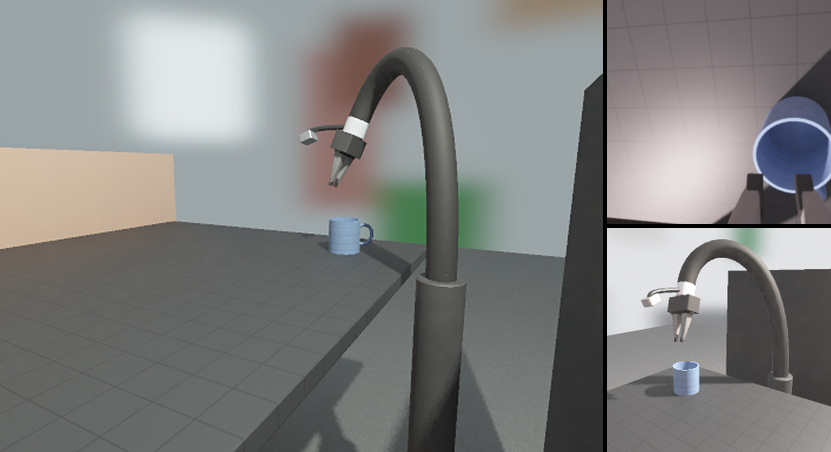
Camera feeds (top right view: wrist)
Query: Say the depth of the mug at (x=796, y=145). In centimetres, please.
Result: Roughly 29.7 centimetres.
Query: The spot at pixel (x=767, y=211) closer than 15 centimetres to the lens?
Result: No.
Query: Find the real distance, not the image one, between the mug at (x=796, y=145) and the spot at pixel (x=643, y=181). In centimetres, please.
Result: Roughly 26.9 centimetres.
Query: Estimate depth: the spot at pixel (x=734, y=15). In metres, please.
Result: Roughly 0.281 metres.
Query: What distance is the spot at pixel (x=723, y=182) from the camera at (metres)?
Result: Roughly 0.361 metres.
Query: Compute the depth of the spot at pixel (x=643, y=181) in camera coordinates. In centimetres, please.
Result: Roughly 41.4 centimetres.
